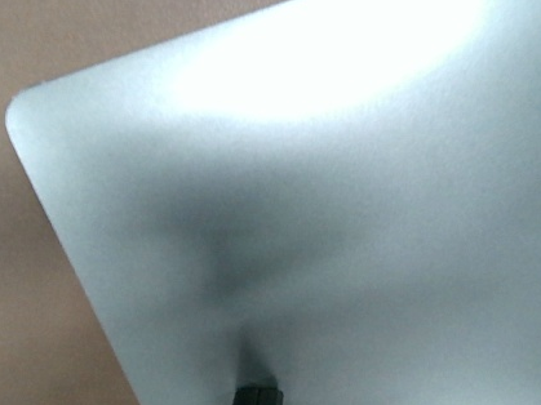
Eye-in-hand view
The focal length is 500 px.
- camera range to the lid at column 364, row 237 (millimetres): 153
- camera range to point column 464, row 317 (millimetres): 161
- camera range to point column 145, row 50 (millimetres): 139
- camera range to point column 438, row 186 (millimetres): 152
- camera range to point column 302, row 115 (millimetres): 144
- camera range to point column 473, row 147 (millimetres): 150
